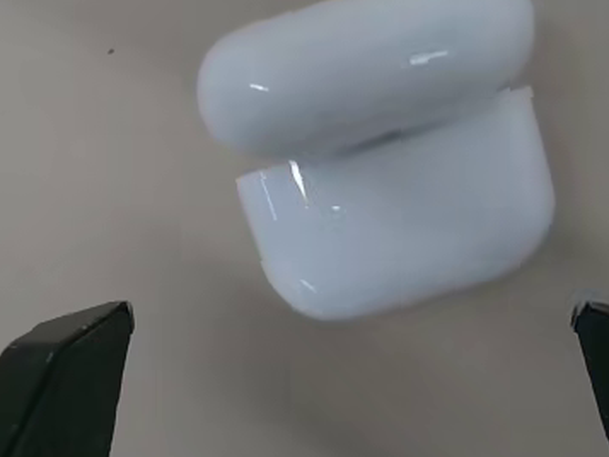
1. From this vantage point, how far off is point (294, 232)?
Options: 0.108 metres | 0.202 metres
0.108 metres
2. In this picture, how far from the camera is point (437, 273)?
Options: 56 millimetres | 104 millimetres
104 millimetres
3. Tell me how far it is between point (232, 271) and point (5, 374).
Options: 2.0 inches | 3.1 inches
2.0 inches
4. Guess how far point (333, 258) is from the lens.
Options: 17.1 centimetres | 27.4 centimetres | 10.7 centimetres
10.7 centimetres
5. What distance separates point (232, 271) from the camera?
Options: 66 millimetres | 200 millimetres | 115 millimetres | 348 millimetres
115 millimetres
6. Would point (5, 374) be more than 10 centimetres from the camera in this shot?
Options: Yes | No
No
